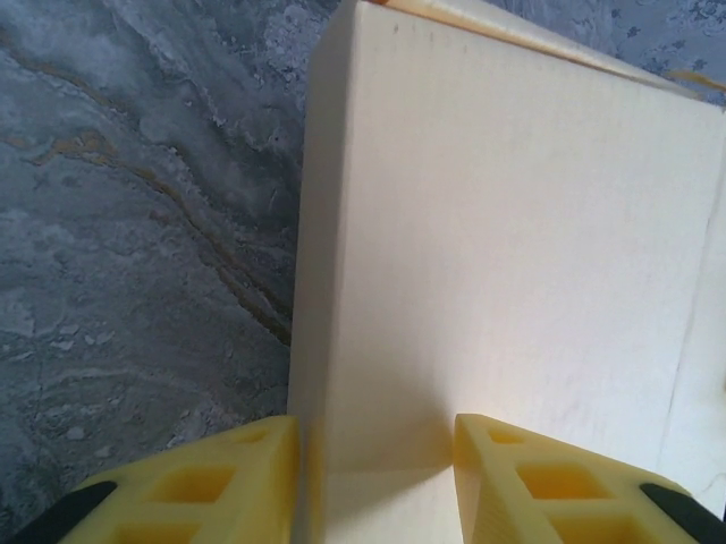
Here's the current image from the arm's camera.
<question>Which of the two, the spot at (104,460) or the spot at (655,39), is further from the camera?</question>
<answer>The farther one is the spot at (655,39).</answer>
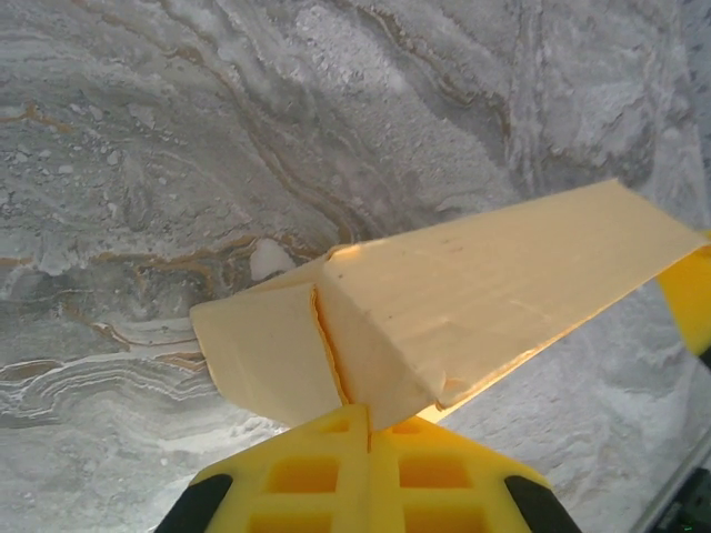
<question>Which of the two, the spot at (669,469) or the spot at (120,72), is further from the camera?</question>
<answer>The farther one is the spot at (669,469).</answer>
